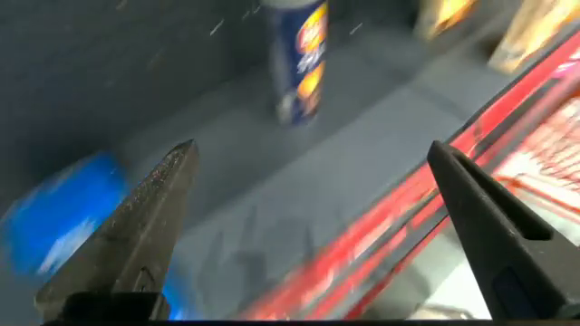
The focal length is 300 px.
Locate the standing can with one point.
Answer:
(299, 62)

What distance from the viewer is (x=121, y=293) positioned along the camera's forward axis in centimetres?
6.5

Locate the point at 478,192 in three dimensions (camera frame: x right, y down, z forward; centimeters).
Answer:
(5.9, 0.8, 9.2)

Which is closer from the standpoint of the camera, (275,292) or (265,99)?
(275,292)

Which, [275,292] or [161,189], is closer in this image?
[161,189]

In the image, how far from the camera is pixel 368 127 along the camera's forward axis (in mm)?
447

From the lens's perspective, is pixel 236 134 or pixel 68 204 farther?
pixel 236 134

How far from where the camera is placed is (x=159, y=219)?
8.8cm

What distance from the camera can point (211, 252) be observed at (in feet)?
1.172

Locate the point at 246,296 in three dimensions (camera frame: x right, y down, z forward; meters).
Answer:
(-0.048, 0.143, 0.326)

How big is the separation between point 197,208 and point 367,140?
0.841 ft

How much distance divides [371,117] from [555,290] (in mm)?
412

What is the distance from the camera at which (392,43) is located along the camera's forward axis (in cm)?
55.4

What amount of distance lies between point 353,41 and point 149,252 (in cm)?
55.7

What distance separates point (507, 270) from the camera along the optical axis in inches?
3.09

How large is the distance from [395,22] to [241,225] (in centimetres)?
48.8

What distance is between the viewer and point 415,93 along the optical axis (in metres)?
0.482

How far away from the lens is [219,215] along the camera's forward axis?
0.384 metres
